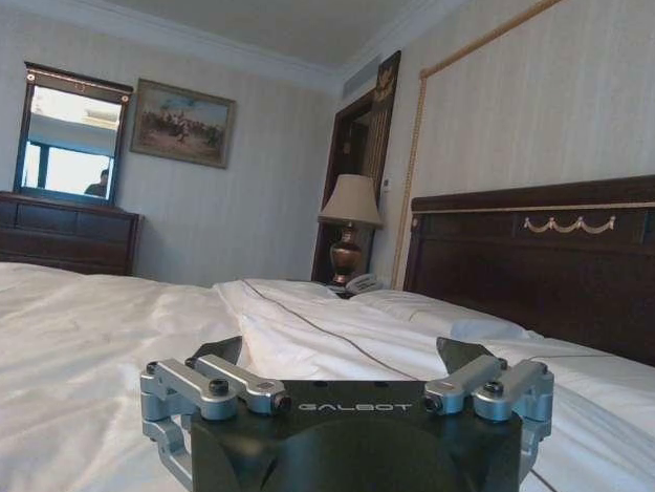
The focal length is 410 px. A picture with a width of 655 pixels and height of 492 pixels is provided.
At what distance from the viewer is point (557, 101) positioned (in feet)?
5.167

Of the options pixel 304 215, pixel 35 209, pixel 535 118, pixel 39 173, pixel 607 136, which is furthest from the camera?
pixel 304 215

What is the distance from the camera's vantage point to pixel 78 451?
445 mm

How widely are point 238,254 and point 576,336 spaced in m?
2.892

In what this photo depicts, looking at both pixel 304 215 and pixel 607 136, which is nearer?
pixel 607 136

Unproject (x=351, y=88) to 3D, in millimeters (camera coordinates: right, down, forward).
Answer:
(213, -1397, 3657)

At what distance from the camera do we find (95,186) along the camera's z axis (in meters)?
3.270

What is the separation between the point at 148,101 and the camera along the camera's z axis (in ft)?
11.093

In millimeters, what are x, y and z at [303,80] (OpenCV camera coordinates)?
(-225, -1545, 3833)

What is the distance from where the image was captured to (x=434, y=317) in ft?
4.741

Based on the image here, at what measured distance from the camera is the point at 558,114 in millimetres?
1560

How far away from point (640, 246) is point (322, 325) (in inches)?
38.51

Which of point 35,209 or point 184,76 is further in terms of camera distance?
point 184,76

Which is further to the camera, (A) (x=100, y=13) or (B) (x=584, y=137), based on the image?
(A) (x=100, y=13)

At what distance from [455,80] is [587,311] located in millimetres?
1431

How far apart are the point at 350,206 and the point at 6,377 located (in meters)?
2.115

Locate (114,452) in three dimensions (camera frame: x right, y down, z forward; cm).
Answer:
(-24.0, 23.3, 45.3)

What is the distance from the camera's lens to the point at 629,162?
128.9 cm

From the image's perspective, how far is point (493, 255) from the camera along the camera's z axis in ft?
5.636

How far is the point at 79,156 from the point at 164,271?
3.682 feet

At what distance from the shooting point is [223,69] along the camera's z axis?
3582 millimetres

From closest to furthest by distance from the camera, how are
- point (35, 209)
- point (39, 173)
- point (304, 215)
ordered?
point (35, 209), point (39, 173), point (304, 215)

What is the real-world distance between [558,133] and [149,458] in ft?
5.460
